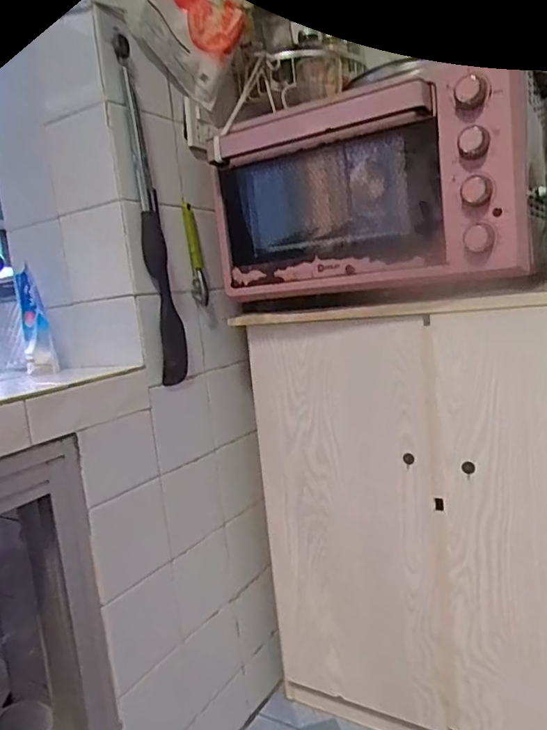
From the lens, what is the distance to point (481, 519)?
0.843 m

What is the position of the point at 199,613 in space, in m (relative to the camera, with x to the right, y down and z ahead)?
(-0.132, 0.442, 0.984)

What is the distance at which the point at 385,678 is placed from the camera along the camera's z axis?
0.988m

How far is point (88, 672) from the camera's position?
838mm

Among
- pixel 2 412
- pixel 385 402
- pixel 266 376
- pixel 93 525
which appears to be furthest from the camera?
pixel 266 376

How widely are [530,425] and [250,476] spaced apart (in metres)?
0.541

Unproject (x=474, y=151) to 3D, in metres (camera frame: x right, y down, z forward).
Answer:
(0.274, -0.290, 0.750)

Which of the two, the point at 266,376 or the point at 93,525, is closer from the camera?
the point at 93,525

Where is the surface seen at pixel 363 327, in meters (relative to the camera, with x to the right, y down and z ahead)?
(0.147, -0.062, 0.901)

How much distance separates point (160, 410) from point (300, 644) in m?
0.556

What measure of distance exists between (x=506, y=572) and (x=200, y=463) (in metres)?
0.535

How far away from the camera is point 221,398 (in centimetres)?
104.7

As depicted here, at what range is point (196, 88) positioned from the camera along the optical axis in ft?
3.336

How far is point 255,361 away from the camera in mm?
1049

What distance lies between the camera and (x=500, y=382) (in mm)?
794

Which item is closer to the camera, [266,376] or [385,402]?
[385,402]

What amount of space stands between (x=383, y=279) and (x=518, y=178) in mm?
230

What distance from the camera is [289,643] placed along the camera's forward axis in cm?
111.3

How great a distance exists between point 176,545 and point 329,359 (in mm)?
415

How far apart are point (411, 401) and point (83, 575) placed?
56.1 centimetres

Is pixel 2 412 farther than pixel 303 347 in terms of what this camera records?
No

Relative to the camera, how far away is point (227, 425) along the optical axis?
1064 mm

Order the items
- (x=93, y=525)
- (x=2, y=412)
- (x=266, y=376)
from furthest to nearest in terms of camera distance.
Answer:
(x=266, y=376)
(x=93, y=525)
(x=2, y=412)
